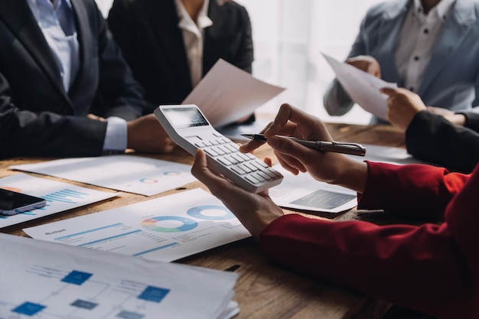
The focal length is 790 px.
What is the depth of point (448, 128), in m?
1.335
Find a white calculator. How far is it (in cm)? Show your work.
Pixel: (216, 148)
Endpoints: (158, 108), (272, 186)
Apparent size = sqrt((272 - 158)^2 + (186 - 108)^2) = 138 px
Real size: about 17.0 cm
Depth = focal length * real size / apparent size = 790 * 17.0 / 138 = 97.3 cm
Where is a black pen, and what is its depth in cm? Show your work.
Pixel: (319, 144)
Endpoints: (242, 134), (365, 151)
Apparent size = sqrt((365 - 242)^2 + (151 - 134)^2) = 124 px
Real size: about 15.3 cm
Depth = focal length * real size / apparent size = 790 * 15.3 / 124 = 97.5 cm
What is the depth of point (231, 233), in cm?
90.6
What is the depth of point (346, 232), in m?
0.820
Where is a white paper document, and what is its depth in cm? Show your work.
Pixel: (151, 228)
Endpoints: (26, 232), (240, 223)
Apparent size = sqrt((240 - 26)^2 + (232 - 223)^2) = 214 px
Real size: about 24.6 cm
Depth = focal length * real size / apparent size = 790 * 24.6 / 214 = 90.8 cm
